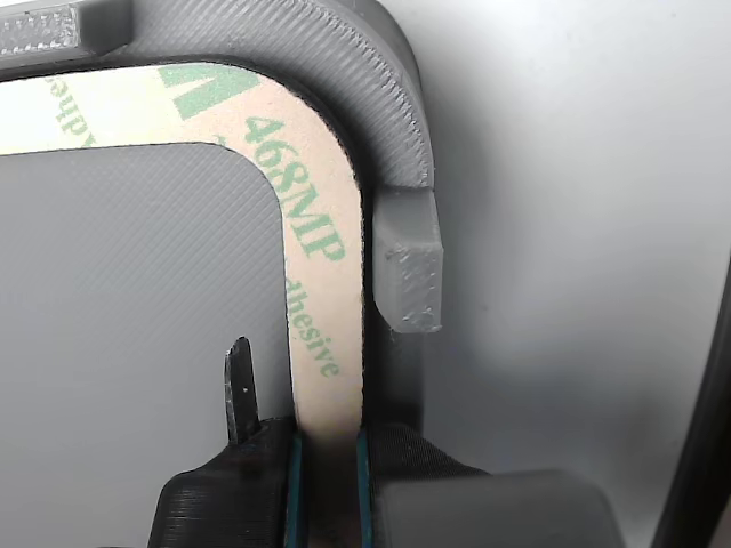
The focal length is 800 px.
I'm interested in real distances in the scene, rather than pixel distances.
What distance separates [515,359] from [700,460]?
65mm

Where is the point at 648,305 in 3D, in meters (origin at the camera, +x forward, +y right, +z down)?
(0.179, 0.065, 0.003)

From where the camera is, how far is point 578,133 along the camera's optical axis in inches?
6.32

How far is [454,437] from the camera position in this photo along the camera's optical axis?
0.646 ft

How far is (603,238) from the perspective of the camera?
0.171 m

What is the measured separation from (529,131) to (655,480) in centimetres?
10.8

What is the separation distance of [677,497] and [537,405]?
0.191 ft

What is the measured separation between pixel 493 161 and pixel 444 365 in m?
0.051

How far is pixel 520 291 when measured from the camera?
7.00 inches

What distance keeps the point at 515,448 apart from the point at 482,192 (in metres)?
0.070

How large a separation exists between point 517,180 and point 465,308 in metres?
0.033

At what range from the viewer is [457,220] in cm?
17.0

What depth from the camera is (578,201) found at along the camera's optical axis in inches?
6.60

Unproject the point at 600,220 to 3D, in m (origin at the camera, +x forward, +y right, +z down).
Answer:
(0.170, 0.049, -0.016)

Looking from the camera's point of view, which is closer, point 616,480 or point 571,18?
point 571,18

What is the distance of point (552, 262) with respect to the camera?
17.4 cm

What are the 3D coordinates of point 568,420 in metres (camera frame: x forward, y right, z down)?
(0.195, 0.048, 0.033)

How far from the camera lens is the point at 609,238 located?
0.562ft

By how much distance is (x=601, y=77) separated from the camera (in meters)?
0.155
